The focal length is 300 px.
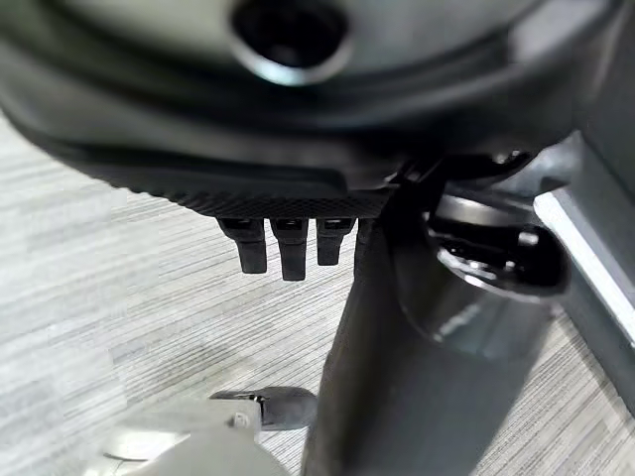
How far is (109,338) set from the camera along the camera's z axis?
53.2 cm

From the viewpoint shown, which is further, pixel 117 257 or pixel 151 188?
pixel 117 257

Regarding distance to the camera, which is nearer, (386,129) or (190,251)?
(386,129)

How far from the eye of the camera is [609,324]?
68.6 cm

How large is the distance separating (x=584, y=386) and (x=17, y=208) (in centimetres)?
134.5

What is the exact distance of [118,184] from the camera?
6.7cm

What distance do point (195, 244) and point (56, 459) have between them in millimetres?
407

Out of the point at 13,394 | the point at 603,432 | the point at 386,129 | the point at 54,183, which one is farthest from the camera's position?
the point at 603,432

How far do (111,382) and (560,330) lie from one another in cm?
104.5

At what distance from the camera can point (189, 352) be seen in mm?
557

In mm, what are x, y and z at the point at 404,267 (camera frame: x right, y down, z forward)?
(15, 4, 61)

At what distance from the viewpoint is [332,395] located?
8.5cm

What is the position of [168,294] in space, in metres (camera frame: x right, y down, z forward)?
(-0.314, 0.086, 0.579)

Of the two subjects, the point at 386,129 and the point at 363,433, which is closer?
the point at 386,129

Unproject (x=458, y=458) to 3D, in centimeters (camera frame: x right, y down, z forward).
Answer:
(3.1, 5.1, 7.4)

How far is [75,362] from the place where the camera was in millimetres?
508

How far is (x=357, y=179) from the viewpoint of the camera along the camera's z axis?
6.3 centimetres

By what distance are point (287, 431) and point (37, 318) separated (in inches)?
18.86

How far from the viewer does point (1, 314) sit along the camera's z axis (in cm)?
49.3

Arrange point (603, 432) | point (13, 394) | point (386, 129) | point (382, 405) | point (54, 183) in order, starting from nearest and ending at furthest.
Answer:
point (386, 129), point (382, 405), point (13, 394), point (54, 183), point (603, 432)

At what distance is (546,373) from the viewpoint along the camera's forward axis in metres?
0.771

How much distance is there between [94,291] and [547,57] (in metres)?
0.692

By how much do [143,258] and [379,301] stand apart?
25.24 inches
